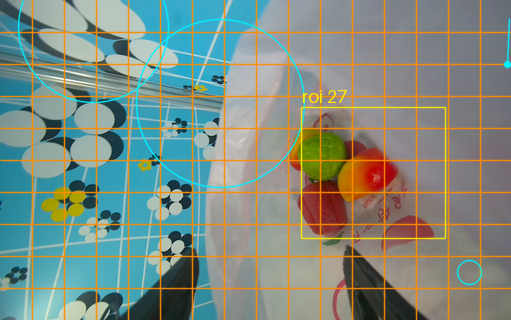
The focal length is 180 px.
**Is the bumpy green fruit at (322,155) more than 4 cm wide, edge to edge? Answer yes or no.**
Yes.

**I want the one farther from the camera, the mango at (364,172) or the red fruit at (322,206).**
The red fruit.

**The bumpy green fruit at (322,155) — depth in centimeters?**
~26.3 cm.

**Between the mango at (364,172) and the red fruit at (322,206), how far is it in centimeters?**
~8.5 cm.

